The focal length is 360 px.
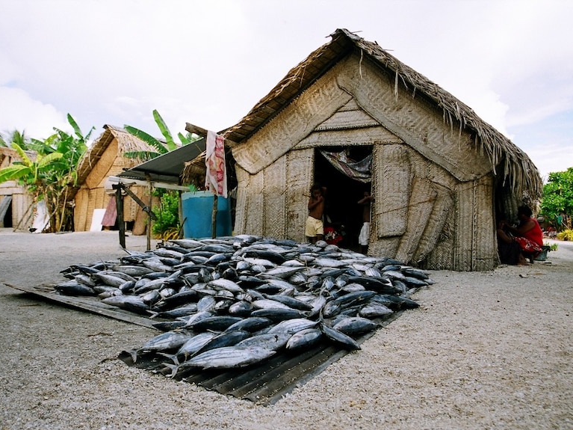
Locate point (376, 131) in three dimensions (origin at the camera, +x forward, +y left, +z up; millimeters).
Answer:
(7086, -1730, 1618)

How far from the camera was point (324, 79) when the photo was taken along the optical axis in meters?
7.58

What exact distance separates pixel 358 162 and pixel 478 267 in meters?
3.04

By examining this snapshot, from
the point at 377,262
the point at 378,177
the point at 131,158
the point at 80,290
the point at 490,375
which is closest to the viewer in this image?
the point at 490,375

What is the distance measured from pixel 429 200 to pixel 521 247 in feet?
9.48

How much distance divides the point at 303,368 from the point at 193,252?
329 centimetres

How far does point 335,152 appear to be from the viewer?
787 cm

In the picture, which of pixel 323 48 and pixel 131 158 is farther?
pixel 131 158

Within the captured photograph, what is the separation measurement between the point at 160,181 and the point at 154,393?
8.25 m

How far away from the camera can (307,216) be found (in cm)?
758

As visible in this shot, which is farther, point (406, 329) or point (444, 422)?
point (406, 329)

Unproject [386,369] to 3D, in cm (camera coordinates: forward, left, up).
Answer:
(231, -63, -97)

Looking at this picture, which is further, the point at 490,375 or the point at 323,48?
the point at 323,48

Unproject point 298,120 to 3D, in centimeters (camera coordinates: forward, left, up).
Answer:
(783, -25, 204)

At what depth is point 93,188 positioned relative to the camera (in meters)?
17.7

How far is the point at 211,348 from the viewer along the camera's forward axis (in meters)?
2.39

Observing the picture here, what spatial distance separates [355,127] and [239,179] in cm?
287

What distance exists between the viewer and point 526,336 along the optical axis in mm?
2915

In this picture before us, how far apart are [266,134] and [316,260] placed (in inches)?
157

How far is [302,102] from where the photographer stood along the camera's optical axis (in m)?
7.80

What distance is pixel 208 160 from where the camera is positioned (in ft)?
23.2

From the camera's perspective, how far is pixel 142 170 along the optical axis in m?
8.54

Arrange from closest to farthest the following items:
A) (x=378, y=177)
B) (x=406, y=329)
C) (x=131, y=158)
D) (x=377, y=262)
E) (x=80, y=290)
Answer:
(x=406, y=329)
(x=80, y=290)
(x=377, y=262)
(x=378, y=177)
(x=131, y=158)
